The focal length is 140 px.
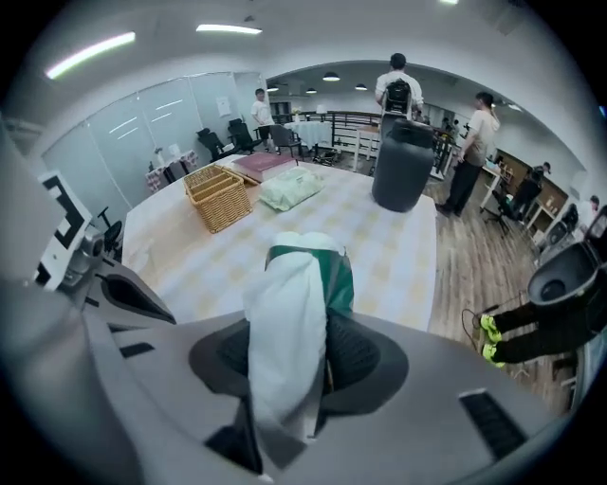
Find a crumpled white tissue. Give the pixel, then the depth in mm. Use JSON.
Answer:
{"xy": [285, 314], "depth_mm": 72}

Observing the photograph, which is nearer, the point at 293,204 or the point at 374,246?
the point at 374,246

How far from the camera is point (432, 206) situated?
1.131ft

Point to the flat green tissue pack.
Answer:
(340, 276)

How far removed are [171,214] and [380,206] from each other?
68.0 centimetres

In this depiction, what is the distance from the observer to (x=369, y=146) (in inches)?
97.03

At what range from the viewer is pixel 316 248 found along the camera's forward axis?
9.9 cm

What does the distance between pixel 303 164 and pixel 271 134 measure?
2.23 meters

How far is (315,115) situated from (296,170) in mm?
3337

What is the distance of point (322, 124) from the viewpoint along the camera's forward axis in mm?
2278

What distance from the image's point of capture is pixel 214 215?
295 mm

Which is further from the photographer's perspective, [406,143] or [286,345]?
[406,143]

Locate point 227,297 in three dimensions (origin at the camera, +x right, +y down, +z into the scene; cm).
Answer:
(-12.4, 9.4, 20.8)

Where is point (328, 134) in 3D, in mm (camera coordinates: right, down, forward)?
(507, -2113, 2442)

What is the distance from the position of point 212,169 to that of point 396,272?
25.18 inches

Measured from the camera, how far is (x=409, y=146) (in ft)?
0.75

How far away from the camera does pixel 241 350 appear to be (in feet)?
0.20

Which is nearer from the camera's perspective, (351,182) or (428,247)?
(428,247)

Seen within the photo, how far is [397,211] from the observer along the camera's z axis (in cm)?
33.0
